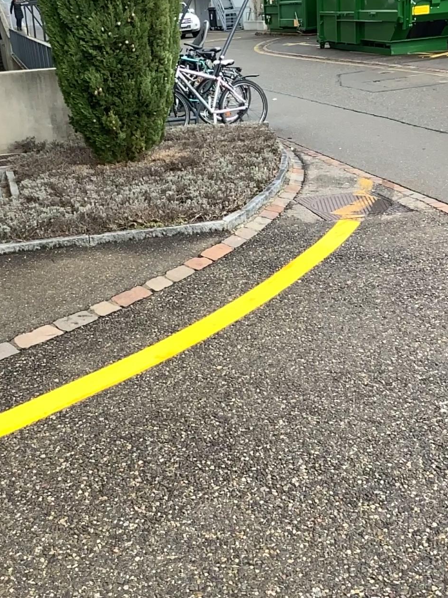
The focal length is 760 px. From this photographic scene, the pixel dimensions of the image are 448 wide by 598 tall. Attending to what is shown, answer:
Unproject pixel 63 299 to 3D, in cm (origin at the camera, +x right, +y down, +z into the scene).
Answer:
(-86, 0, 406)

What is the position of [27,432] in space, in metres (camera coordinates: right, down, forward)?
(-0.74, 0.50, 2.88)

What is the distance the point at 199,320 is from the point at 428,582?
1.93 meters

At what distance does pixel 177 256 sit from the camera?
182 inches

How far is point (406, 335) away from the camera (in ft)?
11.7

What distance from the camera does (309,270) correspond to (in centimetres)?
436

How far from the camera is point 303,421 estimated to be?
2901 millimetres

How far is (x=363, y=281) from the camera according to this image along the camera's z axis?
4213 mm

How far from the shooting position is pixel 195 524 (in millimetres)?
2358

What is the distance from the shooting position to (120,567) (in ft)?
7.19

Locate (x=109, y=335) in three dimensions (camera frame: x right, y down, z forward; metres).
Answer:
(-0.55, 0.17, 3.68)

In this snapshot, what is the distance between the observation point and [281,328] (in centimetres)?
370

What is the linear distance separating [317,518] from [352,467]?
30 cm

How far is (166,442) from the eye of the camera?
280cm
